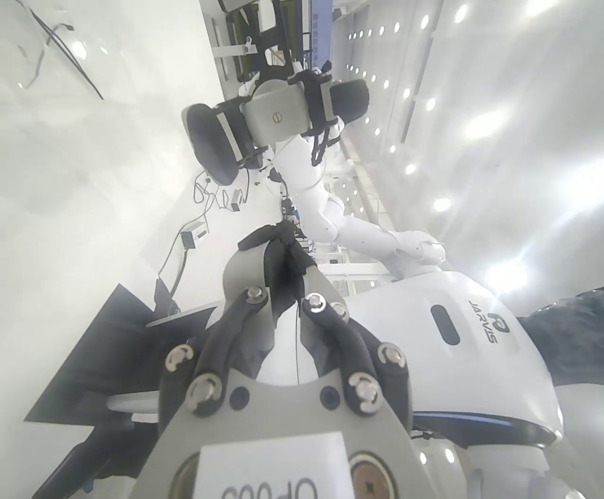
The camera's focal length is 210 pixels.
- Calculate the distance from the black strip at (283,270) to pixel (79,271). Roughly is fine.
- 24 centimeters
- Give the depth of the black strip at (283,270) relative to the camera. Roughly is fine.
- 12 centimeters
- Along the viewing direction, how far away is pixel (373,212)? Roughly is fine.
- 541 centimeters
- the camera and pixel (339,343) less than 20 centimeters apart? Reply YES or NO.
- YES
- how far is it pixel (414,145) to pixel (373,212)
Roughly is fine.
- 166 centimeters
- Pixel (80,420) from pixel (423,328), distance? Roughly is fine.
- 78 centimeters
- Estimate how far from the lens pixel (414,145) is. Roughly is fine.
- 464 centimeters
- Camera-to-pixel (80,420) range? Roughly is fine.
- 49 centimeters
